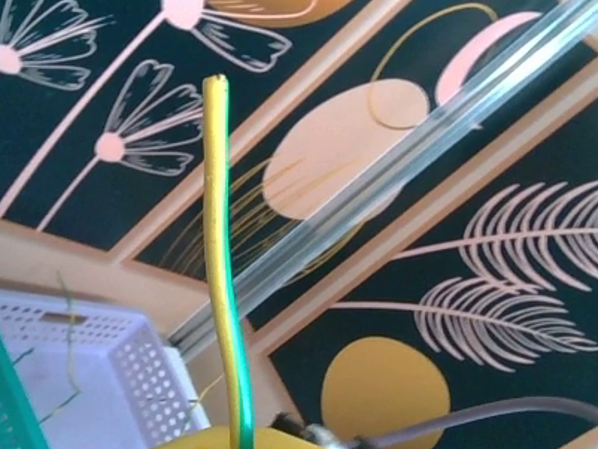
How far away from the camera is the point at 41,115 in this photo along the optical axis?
20.65 inches

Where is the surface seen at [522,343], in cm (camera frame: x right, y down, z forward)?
(27.1, 14.6, 74.9)

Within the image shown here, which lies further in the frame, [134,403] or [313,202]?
[313,202]

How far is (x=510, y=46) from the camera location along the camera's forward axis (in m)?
0.815

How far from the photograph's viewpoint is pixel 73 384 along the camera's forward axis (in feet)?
2.206

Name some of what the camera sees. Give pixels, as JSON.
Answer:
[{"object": "yellow-green cable", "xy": [231, 330]}]

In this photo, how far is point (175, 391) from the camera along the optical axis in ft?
2.332

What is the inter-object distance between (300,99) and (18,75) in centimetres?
31.9

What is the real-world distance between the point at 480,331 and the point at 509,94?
1.046 feet

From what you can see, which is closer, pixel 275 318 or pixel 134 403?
pixel 134 403

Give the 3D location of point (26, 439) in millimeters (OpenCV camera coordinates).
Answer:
(-221, 174, 450)

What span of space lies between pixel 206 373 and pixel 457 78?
0.582 metres

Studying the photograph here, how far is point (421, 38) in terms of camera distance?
71.8 cm

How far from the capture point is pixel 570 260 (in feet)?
2.455

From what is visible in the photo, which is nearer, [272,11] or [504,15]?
[272,11]

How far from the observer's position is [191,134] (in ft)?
2.119

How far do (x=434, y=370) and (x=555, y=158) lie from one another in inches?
12.23

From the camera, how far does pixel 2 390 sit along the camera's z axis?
466 mm
